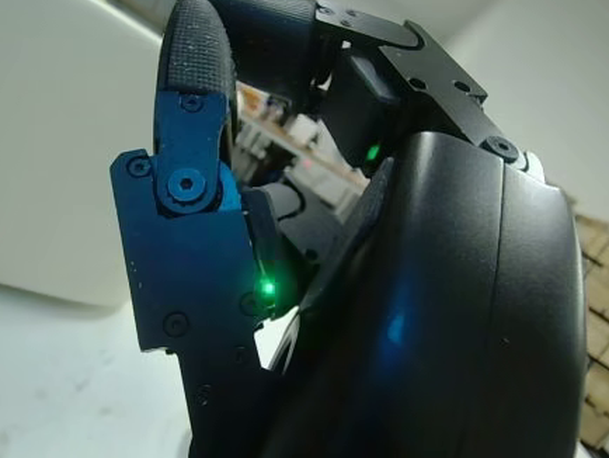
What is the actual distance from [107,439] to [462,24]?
12.361 feet

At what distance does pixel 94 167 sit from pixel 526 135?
3.46m

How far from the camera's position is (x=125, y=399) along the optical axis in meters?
0.20

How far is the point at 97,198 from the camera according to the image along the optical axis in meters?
0.23

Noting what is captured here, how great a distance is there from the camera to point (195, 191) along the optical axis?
72 mm

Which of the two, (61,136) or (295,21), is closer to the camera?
(295,21)

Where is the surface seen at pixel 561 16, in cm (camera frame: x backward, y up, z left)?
(-299.7, 147.0, -177.8)

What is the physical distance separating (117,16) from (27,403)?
7.05 inches

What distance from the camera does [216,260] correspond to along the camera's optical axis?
7.1 centimetres

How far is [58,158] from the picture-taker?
215 millimetres

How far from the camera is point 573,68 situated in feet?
9.98

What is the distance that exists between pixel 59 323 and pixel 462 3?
3.72 m

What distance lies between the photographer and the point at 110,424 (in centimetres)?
18.8

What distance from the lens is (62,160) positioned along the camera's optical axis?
0.22m

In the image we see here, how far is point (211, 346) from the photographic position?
0.229ft

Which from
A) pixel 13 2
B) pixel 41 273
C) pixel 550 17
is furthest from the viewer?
pixel 550 17

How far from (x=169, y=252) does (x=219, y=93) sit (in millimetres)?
30

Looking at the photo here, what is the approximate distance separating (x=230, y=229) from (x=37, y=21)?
183 mm

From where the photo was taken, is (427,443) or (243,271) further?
(243,271)

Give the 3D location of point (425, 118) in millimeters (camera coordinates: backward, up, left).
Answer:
(-91, 23, -26)

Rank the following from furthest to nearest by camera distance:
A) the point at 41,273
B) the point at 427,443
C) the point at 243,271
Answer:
the point at 41,273, the point at 243,271, the point at 427,443

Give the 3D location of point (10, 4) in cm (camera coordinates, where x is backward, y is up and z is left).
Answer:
(-17.9, 9.8, 12.9)
